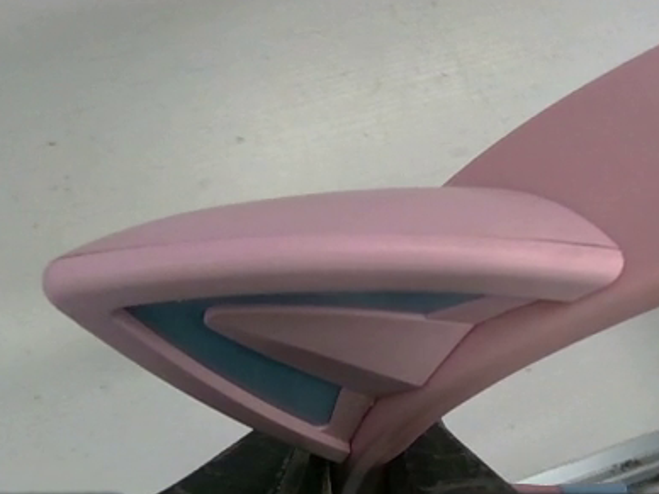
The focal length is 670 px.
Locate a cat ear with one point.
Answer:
[352, 265]

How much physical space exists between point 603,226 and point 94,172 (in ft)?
1.11

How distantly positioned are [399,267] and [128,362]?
1.087ft

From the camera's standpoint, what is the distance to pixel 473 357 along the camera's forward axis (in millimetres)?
78

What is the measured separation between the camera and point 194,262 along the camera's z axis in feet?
0.24

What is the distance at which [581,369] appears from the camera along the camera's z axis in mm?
409

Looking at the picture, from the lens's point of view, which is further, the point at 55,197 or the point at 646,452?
the point at 646,452

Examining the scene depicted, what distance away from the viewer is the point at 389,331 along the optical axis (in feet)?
0.26

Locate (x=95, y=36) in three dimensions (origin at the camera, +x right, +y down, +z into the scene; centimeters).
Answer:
(-11.8, -10.6, 36.3)

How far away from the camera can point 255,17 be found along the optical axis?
0.37m

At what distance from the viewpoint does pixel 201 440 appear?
381 millimetres

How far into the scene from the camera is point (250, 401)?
0.287ft

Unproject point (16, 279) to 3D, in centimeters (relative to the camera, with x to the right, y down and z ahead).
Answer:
(-16.4, 1.8, 36.4)

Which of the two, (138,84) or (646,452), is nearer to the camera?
(138,84)

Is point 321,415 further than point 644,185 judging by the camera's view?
Yes

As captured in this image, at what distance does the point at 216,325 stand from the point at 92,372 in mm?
319

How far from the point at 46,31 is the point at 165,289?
33.1cm

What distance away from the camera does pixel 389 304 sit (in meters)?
0.08
